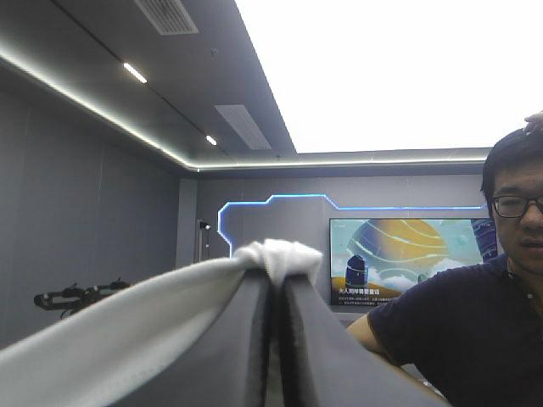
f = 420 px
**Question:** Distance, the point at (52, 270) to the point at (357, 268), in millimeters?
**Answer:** Roughly 2598 mm.

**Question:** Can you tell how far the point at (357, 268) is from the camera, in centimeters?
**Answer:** Roughly 402 cm.

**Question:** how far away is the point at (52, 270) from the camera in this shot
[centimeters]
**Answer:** Roughly 303 cm.

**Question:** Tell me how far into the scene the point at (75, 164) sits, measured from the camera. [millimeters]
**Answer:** Roughly 3164 mm.

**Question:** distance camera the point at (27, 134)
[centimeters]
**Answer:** Roughly 272 cm.

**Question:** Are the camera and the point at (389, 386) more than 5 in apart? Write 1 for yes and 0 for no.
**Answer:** 0

